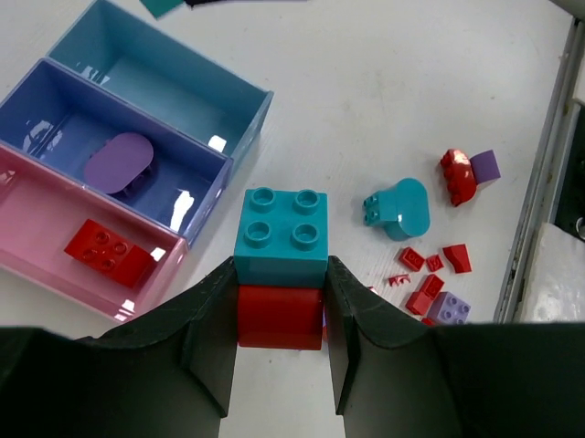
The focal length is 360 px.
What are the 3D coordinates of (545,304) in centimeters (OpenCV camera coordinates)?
(29.6, 9.5, 41.9)

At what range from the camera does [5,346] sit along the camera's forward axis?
3.4 cm

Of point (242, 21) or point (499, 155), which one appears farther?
point (499, 155)

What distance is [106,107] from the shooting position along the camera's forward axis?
0.991 feet

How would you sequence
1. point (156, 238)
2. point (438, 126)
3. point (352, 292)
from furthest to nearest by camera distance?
point (438, 126) → point (156, 238) → point (352, 292)

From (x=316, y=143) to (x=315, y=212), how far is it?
0.279m

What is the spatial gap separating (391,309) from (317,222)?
0.158 ft

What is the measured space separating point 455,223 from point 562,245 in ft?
0.499

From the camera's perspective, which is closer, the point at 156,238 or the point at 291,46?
the point at 156,238

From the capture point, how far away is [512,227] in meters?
0.435

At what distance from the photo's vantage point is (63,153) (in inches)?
12.90

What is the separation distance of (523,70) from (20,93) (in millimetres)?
588

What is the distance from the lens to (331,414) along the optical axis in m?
0.338

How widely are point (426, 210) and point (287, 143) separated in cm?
16.3

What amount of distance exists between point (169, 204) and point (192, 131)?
3.14 inches

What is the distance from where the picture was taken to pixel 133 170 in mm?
308

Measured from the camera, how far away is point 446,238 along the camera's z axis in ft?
1.343

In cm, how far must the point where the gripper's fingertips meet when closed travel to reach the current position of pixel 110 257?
19.6

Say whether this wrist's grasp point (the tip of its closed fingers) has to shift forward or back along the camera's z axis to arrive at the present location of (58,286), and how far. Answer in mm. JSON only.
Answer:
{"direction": "forward", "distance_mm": 108}

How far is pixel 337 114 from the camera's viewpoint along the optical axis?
1.348ft

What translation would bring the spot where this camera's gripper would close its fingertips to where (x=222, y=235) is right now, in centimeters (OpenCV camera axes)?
(-6.5, -0.5, 20.1)

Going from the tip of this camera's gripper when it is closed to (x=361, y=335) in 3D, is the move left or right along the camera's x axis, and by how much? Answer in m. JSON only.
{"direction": "right", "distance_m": 0.019}

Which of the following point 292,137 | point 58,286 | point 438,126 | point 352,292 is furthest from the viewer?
point 438,126

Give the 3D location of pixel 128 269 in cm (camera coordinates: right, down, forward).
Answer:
(-13.5, 3.7, 28.8)

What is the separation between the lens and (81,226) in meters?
0.291

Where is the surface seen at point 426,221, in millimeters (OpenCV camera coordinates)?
(136, -3, 371)

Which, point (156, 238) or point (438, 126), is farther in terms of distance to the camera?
point (438, 126)
